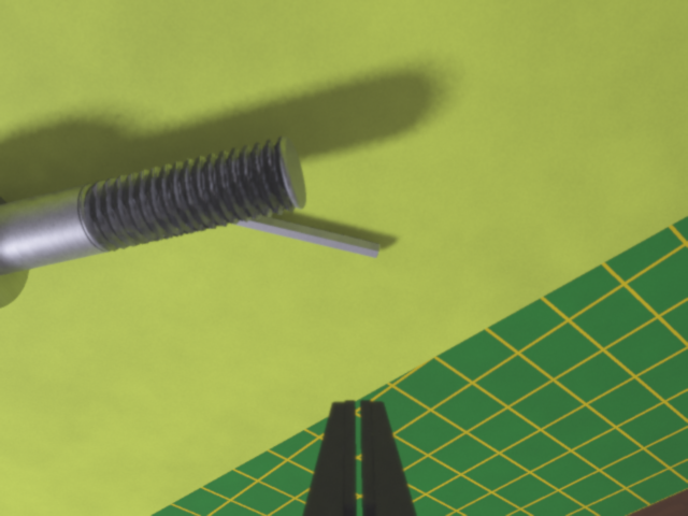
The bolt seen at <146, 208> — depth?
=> Looks like 13.9 cm.
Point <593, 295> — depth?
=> Looks like 19.4 cm.
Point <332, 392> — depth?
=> Looks like 22.1 cm.
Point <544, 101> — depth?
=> Looks like 14.9 cm.
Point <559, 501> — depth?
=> Looks like 27.4 cm.
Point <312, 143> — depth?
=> Looks like 15.7 cm.
